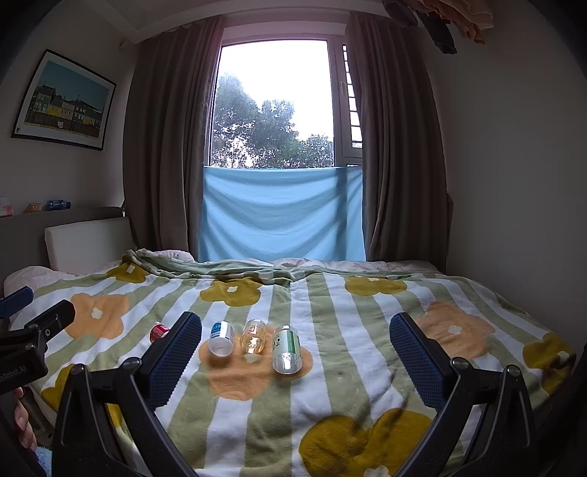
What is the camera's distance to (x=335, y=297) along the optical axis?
2.509ft

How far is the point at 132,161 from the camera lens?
113.2 cm

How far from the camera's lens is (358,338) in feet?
1.821

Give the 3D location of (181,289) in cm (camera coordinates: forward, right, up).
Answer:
(82.9, -45.8, -15.6)

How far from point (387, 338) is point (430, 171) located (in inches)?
45.83

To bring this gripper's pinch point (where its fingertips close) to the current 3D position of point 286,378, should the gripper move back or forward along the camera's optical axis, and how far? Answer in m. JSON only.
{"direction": "forward", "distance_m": 0.289}

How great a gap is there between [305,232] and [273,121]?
794 mm

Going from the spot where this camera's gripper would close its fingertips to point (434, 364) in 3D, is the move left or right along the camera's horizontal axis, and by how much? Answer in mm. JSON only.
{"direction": "right", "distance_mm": 54}

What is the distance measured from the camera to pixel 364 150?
1224 millimetres

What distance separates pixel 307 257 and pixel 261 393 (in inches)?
44.73

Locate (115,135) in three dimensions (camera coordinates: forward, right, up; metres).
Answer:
(1.035, -1.232, 0.796)

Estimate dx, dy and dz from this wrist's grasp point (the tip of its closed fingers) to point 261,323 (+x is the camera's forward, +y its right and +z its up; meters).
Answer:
(0.445, -0.087, -0.156)

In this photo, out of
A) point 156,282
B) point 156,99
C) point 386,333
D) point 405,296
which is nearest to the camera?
point 386,333

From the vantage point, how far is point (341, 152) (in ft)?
4.516

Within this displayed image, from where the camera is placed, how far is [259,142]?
137.2 cm

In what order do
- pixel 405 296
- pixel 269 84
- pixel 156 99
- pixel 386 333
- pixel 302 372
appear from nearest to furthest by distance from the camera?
pixel 302 372
pixel 386 333
pixel 405 296
pixel 156 99
pixel 269 84

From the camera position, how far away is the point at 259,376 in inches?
16.54

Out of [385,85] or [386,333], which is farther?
[385,85]

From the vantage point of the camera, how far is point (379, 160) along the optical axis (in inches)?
47.31

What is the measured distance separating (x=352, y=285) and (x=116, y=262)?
1.166m

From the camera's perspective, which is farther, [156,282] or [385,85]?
[385,85]

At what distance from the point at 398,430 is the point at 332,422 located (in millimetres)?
115

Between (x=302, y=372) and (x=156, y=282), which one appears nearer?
(x=302, y=372)

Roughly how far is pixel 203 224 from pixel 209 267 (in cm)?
50.4

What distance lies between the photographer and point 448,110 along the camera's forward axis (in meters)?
0.957

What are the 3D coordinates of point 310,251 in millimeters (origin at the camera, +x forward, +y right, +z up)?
(1469, 105, -4)

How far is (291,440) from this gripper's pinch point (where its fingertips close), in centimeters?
30.1
